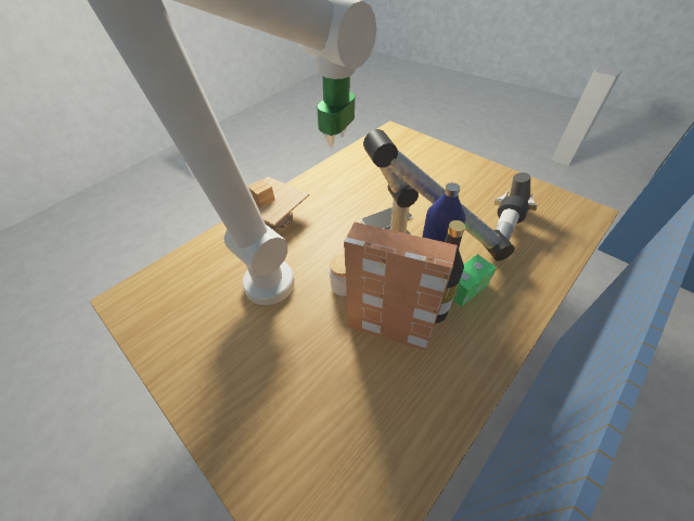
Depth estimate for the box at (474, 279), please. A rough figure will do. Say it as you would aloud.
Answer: eighty-five centimetres
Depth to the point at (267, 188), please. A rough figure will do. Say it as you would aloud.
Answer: one hundred two centimetres
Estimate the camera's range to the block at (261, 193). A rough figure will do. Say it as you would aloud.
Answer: one hundred one centimetres
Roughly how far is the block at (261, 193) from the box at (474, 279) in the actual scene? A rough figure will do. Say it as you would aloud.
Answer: sixty-five centimetres
